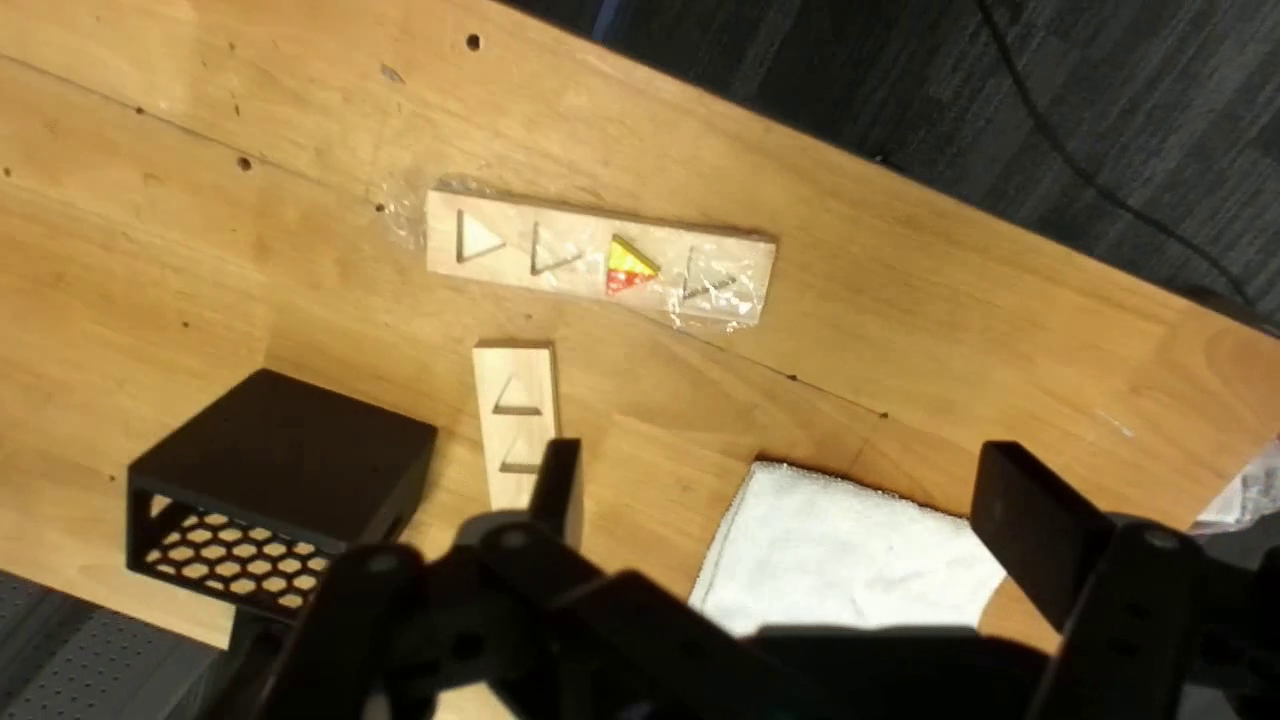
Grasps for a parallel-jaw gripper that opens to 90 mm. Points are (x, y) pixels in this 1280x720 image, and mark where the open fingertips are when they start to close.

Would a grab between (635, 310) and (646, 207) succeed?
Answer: Yes

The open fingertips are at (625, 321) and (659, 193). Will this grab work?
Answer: Yes

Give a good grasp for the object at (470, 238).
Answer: [[591, 308], [605, 194]]

